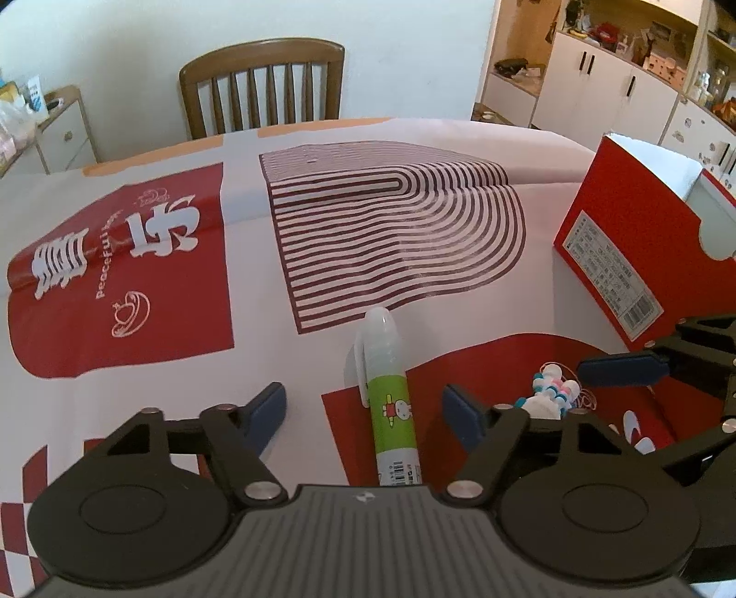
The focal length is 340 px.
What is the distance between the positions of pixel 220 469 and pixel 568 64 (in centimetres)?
261.9

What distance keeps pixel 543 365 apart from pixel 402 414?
9.8 centimetres

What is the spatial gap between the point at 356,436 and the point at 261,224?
0.162 metres

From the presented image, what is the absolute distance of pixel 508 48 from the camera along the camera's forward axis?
212.5cm

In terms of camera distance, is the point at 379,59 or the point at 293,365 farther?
the point at 379,59

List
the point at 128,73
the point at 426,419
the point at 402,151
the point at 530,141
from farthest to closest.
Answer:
the point at 128,73 > the point at 530,141 > the point at 402,151 > the point at 426,419

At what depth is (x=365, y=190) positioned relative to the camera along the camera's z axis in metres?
0.262

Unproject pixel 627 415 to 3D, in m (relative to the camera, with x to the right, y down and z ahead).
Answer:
(0.169, 0.070, 0.165)

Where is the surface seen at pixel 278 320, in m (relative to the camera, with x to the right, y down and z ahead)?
(-0.049, 0.008, 0.193)

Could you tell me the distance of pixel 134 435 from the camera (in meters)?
0.075

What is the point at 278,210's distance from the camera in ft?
0.805

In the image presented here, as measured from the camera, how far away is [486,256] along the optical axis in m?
0.237

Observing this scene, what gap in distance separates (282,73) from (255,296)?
0.916 meters

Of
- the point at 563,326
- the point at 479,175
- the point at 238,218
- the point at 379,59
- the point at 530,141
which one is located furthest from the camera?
the point at 379,59

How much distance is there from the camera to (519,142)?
38.8 centimetres

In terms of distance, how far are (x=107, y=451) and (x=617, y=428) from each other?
0.802ft

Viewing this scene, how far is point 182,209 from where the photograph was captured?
225 mm

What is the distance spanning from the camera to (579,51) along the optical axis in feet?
4.661

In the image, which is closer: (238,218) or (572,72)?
(238,218)

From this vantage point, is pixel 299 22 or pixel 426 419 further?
pixel 299 22

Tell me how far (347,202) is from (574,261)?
0.619 feet

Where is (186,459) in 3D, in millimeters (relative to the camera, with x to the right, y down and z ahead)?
(-84, 72, 136)

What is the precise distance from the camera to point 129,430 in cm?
7.5
